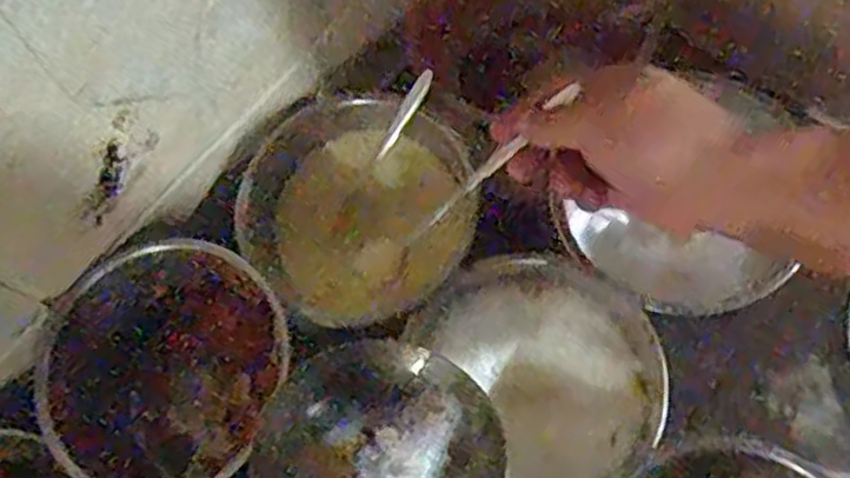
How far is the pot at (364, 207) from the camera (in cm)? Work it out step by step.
Opposite edges: (234, 207), (479, 207)
Actual size ≈ 16.3 cm
Size in pixels = 479 - 234 = 245 px
Focal length ≈ 850 px
Distance from the camera = focal length · actual size / size in pixels = 850 · 16.3 / 245 = 56.6 cm
